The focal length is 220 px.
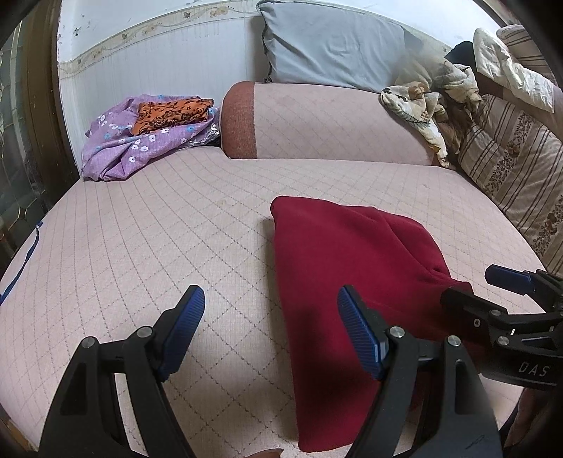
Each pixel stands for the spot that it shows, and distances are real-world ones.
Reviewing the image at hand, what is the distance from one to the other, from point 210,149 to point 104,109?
2.592 feet

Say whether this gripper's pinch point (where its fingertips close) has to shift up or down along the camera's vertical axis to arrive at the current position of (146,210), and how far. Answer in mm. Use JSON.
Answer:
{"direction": "up", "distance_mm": 75}

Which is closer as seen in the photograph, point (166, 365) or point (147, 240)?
point (166, 365)

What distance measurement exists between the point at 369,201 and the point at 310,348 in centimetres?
36.7

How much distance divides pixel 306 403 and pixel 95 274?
34.5cm

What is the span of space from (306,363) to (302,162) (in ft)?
1.73

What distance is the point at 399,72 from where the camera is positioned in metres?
0.54

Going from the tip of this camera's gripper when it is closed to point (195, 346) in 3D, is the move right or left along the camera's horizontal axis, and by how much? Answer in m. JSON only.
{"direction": "left", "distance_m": 0.072}

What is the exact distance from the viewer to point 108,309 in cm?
21.3

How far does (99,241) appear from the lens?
0.32 metres

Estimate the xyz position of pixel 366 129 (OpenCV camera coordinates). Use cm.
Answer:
(29.1, -30.9, 56.8)

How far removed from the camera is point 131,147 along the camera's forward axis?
0.55 meters

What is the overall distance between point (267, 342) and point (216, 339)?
4.9 cm

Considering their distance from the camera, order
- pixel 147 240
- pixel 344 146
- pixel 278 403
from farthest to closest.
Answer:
1. pixel 344 146
2. pixel 147 240
3. pixel 278 403

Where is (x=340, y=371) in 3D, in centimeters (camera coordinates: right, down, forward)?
(4.2, 8.6, 10.9)

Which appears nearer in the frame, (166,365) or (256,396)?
(166,365)

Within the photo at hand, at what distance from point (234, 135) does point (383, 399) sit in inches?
26.70

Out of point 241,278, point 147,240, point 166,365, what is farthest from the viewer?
point 147,240

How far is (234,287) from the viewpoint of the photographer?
0.780 ft

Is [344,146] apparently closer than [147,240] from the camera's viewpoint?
No

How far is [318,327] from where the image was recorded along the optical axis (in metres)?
0.14

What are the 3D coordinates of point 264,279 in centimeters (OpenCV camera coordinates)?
(-0.8, 5.5, 24.5)

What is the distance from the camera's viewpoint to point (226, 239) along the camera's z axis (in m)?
0.30

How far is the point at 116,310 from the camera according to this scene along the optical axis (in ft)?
0.70

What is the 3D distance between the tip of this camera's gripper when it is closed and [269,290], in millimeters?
107

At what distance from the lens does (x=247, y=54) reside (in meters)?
0.65

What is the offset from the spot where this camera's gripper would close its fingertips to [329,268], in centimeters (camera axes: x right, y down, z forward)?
(4.8, -0.4, 4.3)
